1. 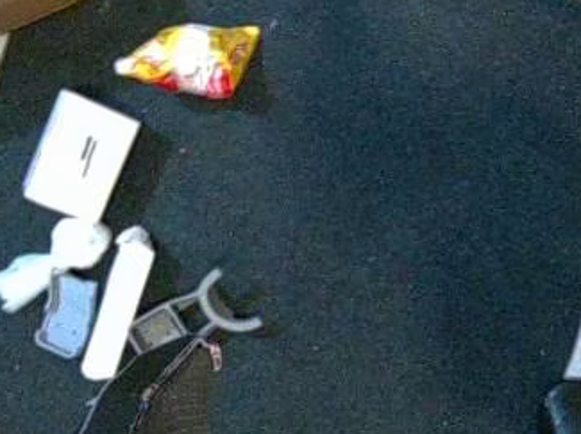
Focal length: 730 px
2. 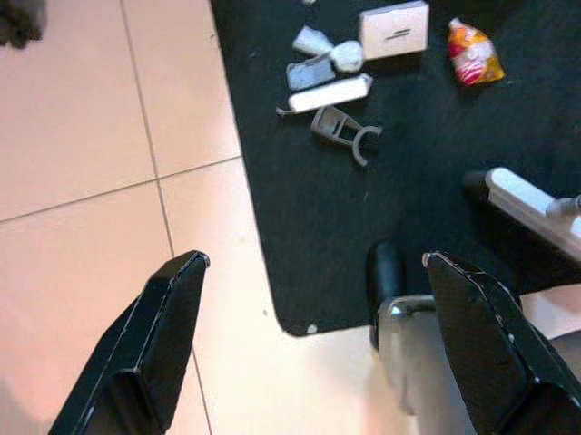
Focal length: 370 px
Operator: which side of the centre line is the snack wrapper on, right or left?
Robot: right
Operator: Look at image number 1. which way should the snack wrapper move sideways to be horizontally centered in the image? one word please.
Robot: right
